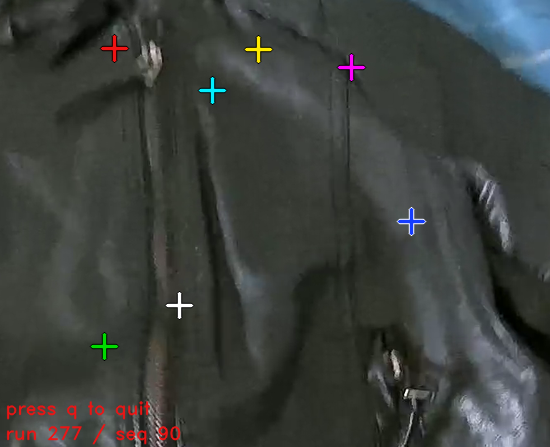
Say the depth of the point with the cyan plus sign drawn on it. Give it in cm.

It's roughly 28.8 centimetres from the lens.

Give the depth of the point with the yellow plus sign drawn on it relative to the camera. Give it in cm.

30.5 centimetres or so.

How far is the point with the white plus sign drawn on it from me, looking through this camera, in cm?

Roughly 22.9 centimetres.

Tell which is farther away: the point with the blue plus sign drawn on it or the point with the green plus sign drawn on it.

The point with the blue plus sign drawn on it.

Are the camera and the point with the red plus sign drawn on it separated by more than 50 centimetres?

Nope.

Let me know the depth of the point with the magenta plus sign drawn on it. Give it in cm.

The depth is 30.1 centimetres.

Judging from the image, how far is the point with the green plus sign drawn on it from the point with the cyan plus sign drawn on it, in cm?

That's roughly 15.8 centimetres.

